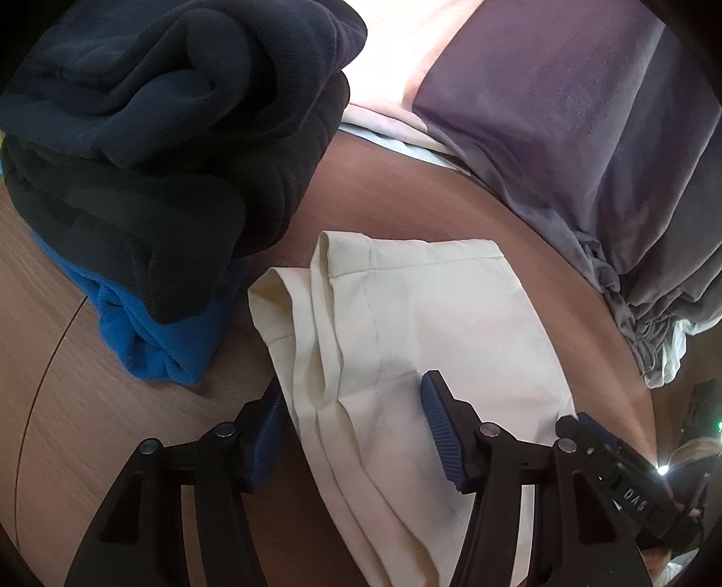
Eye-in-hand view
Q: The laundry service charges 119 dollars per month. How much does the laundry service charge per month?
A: The laundry service charges 119 dollars per month.
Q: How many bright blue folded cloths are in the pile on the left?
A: There is one bright blue folded cloth in the pile.
Q: is pixel (488, 137) further away than 30 inches from cam
True or false?
A: false
Q: Is the distance from the camera to pixel (394, 155) greater than the distance to pixel (267, 430)? True or false?
A: true
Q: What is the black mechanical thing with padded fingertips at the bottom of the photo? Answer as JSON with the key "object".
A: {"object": "gripper"}
Q: What depth does the camera see pixel (516, 421) at, in inches? Tell me briefly.
A: That's 5.6 inches.
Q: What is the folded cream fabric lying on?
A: A brown wooden surface
Q: which of the cream pants seen at (420, 325) and pixel (273, 328) does the camera see from farther away
Answer in a sentence.
A: The cream pants seen at (420, 325) are the more distant one.
